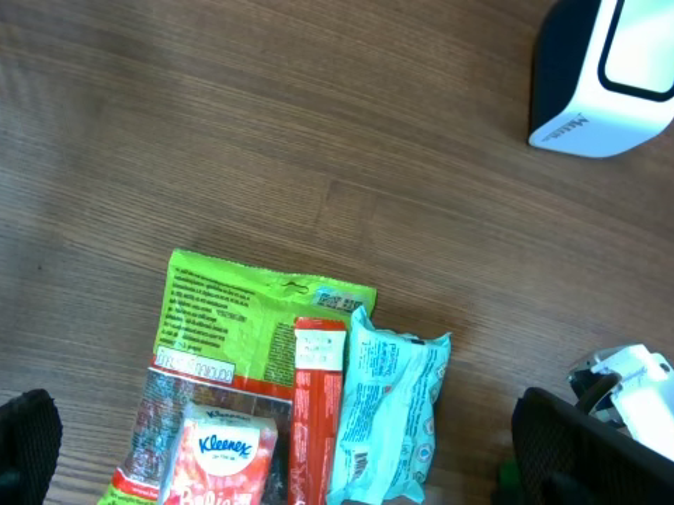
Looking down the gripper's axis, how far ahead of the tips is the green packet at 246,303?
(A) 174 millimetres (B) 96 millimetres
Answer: A
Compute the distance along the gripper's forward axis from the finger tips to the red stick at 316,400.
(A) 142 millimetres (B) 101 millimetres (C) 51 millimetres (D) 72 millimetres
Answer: A
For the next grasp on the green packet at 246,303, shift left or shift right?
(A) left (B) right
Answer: A
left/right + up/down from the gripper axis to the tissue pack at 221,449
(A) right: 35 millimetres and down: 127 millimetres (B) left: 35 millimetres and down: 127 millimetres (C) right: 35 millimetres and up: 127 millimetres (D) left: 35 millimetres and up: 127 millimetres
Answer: B
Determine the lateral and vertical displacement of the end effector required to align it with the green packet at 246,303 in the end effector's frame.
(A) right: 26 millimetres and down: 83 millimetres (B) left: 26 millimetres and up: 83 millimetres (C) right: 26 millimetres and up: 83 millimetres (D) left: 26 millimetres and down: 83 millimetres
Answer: D
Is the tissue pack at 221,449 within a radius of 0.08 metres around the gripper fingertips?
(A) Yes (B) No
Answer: B
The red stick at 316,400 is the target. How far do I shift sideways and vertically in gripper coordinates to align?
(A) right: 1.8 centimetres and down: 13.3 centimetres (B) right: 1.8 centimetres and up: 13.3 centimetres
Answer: A
